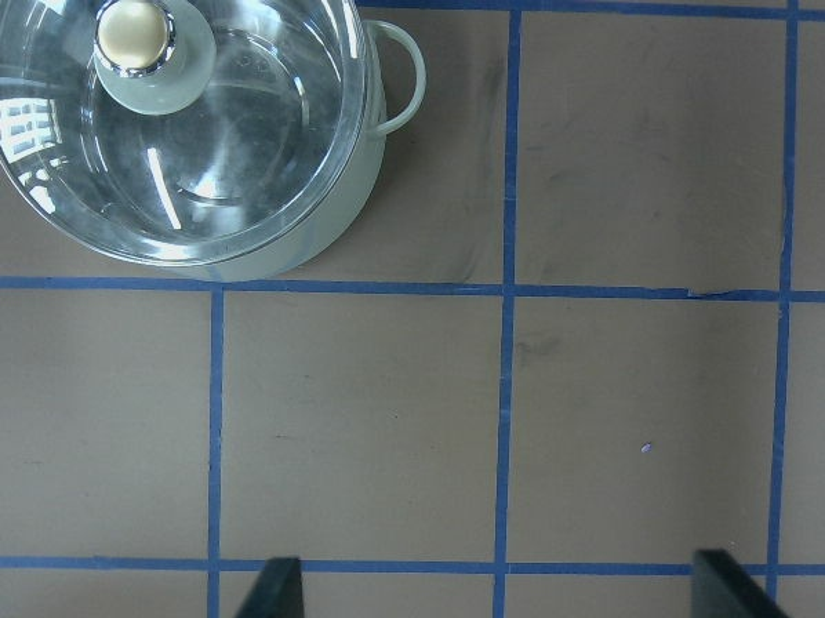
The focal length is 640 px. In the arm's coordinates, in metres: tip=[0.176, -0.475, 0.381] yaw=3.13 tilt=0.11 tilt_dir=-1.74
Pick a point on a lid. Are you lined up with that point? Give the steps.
Lid: pixel (175, 131)
Going straight down, the gripper lands at: (453, 406)
Gap right in the picture ≈ -0.200 m
Gap up in the picture ≈ 0.212 m
Picture right, in the arm's axes = (cos(yaw), sin(yaw)) = (cos(3.13), sin(3.13)) = (-1.000, 0.012)
Picture up, in the arm's axes = (-sin(yaw), cos(yaw)) = (-0.012, -1.000)
Move = gap right × picture right + gap up × picture up = -0.200 × (-1.000, 0.012) + 0.212 × (-0.012, -1.000) = (0.197, -0.214) m
Target = tip + move = (0.176, -0.475) + (0.197, -0.214) = (0.373, -0.689) m
Distance to move = √(0.197² + (-0.214)²) = 0.291 m
Lined up (within 0.02 m)? 0.291 ≥ 0.02, so no
